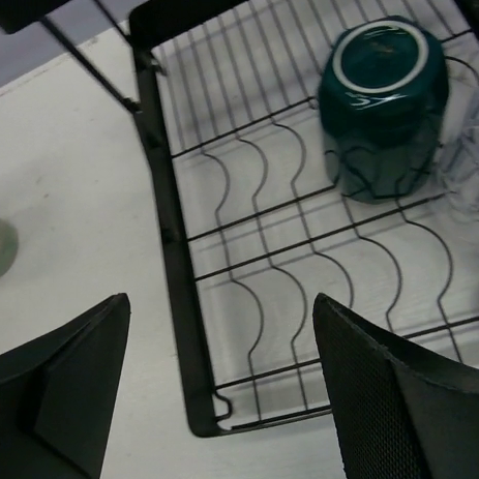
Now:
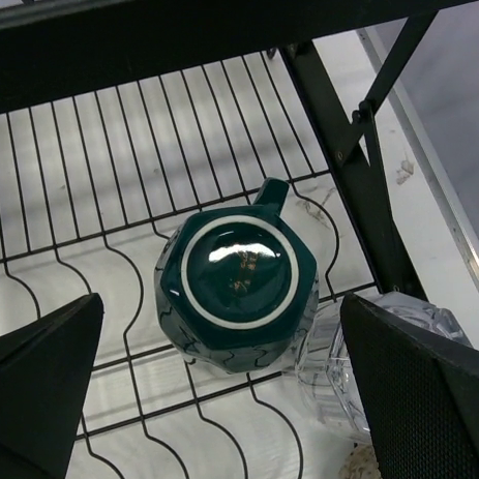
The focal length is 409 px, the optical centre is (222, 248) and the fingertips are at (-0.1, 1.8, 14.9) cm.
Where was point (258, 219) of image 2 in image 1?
[390, 21]
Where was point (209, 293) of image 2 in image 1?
[361, 75]
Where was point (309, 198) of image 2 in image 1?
[451, 59]
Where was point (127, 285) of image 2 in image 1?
[291, 148]
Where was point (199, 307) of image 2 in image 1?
[355, 87]
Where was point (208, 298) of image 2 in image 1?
[361, 78]
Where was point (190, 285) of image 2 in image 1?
[346, 75]
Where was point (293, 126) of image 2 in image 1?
[435, 7]
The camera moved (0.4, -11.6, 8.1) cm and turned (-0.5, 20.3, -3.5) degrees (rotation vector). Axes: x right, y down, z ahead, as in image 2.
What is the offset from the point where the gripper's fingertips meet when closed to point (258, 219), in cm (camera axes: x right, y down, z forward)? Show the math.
Match in image 1: (390, 21)
Lens distortion: small
With the camera's turn undone = (390, 21) rotated by (0.5, -20.3, 3.5) degrees = (249, 40)
Shift in y = 40 - 219 = -179 px
Pixels from centre = 40 - 248 = -208 px
Depth = (focal length * move down - pixels from centre * move ahead) / shift = (409 * (-11.6) - (-208) * 8.1) / (-179) = (-4744.4 - (-1684.8)) / (-179) = -3059.6 / (-179) = 17.1 cm
Right of the camera = (x - centre x) * depth / focal length = (258 - 222) * 17.1 / 409 = 1.5 cm
Down from the camera = (y - centre y) * depth / focal length = (219 - 248) * 17.1 / 409 = -1.2 cm
From the fingertips = (right, down, depth) - fingertips = (1.5, -1.2, 17.1) - (-0.1, 1.8, 14.9) = (1.6, -3.0, 2.2) cm
Between the fingers? no
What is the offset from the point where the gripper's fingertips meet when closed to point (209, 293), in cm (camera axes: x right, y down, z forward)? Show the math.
Match in image 1: (361, 75)
Lens distortion: small
With the camera's turn undone = (361, 75) rotated by (0.5, -20.3, 3.5) degrees = (221, 85)
Shift in y = 85 - 293 = -208 px
Pixels from centre = 85 - 248 = -163 px
Depth = (focal length * move down - pixels from centre * move ahead) / shift = (409 * (-11.6) - (-163) * 8.1) / (-208) = (-4744.4 - (-1320.3)) / (-208) = -3424.1 / (-208) = 16.5 cm
Right of the camera = (x - centre x) * depth / focal length = (209 - 222) * 16.5 / 409 = -0.5 cm
Down from the camera = (y - centre y) * depth / focal length = (293 - 248) * 16.5 / 409 = 1.8 cm
From the fingertips = (right, down, depth) - fingertips = (-0.5, 1.8, 16.5) - (-0.1, 1.8, 14.9) = (-0.4, 0.0, 1.6) cm
Between the fingers? maybe
